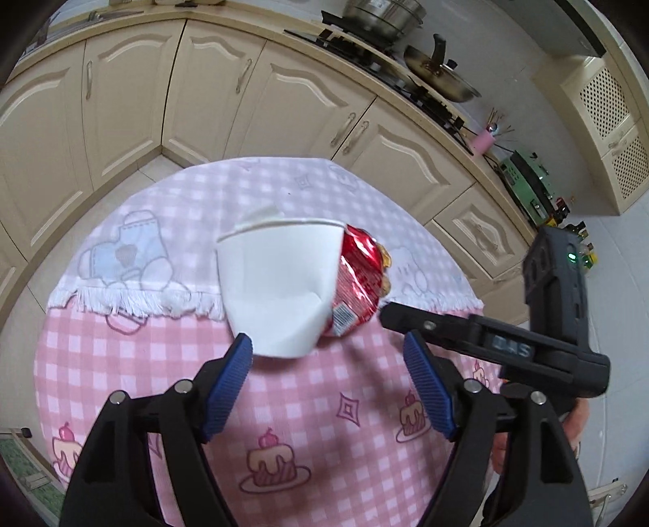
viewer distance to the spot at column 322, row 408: 0.178m
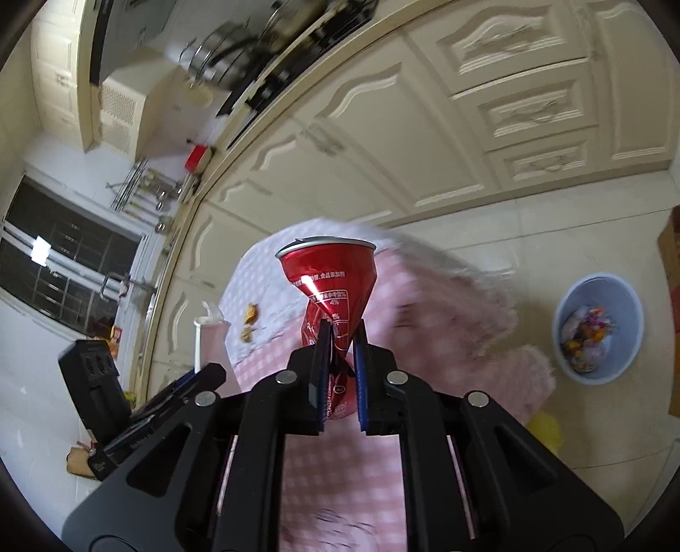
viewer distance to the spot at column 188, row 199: 1.511m
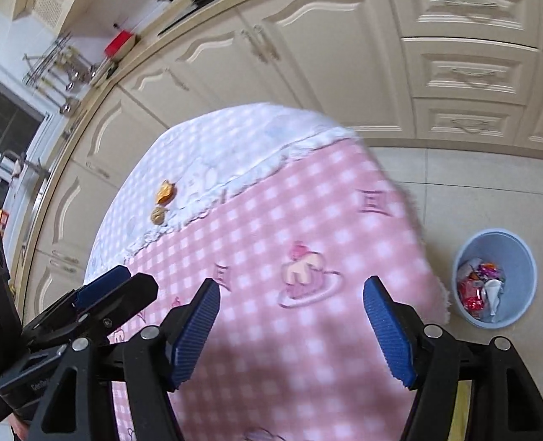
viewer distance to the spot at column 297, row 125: 0.266m
